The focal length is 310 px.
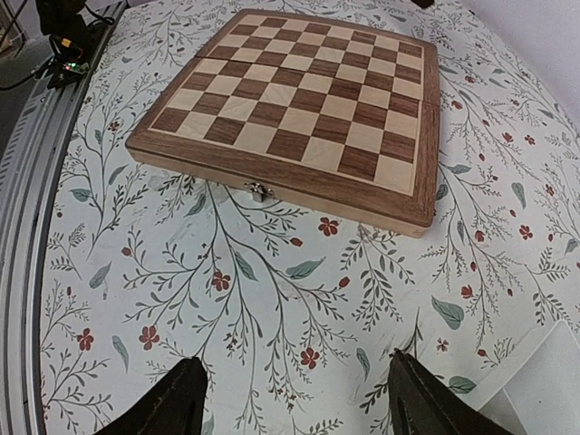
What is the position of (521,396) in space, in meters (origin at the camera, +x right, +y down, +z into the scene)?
(0.188, 0.148, 0.173)

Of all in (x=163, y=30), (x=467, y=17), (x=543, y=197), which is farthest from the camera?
(x=467, y=17)

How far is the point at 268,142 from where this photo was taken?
259 mm

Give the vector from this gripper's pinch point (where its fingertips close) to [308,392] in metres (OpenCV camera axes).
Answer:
(0.011, 0.071, 0.098)

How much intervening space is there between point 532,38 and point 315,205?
522 mm

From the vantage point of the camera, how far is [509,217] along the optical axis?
0.250 m

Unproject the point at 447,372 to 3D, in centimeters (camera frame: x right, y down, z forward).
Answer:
(11.7, 11.8, 19.2)

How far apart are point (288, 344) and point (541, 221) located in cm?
27.7

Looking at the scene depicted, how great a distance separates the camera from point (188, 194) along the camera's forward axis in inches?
10.45

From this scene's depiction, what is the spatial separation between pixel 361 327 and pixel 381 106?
203 millimetres

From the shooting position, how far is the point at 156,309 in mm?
219

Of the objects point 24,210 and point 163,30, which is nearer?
point 24,210

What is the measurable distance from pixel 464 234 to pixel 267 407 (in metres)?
0.213

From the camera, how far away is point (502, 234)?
24.3cm

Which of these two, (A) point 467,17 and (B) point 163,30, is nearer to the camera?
(B) point 163,30

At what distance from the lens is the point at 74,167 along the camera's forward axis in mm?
286

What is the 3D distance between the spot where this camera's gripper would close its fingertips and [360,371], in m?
0.128

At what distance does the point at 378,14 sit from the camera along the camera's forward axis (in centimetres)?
42.6

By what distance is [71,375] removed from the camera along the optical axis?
0.618 feet

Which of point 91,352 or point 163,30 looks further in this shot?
point 163,30

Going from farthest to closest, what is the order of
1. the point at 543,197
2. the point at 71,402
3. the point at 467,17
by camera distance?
1. the point at 467,17
2. the point at 543,197
3. the point at 71,402

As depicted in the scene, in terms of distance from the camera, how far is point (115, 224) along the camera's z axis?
0.829ft

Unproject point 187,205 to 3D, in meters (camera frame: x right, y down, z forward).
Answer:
(-0.091, -0.009, 0.261)

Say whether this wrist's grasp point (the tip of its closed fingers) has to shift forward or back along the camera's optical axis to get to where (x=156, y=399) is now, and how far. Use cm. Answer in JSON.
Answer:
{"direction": "back", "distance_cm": 2.8}

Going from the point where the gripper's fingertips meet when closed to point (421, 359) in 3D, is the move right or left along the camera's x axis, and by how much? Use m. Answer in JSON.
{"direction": "right", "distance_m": 0.095}

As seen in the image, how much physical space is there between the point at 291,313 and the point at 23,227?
30.3 centimetres

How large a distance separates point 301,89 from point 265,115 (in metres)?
0.050
